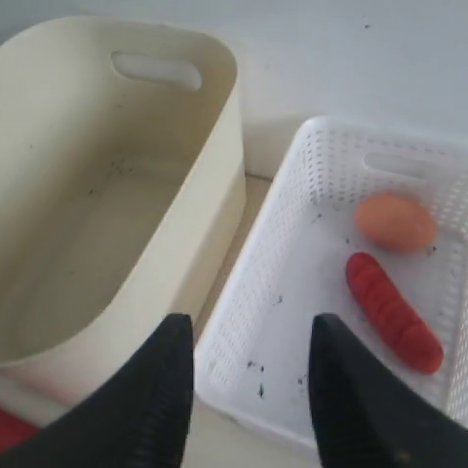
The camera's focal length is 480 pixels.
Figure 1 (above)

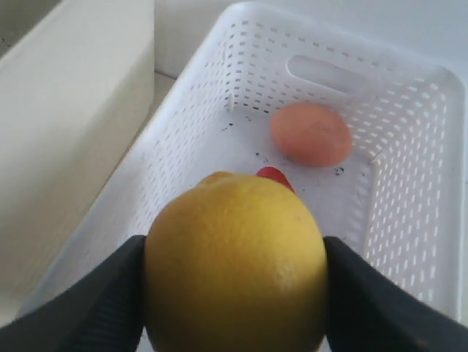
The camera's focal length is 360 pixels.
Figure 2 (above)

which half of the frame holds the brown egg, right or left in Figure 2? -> Right.
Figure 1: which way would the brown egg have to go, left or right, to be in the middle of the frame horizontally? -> Left.
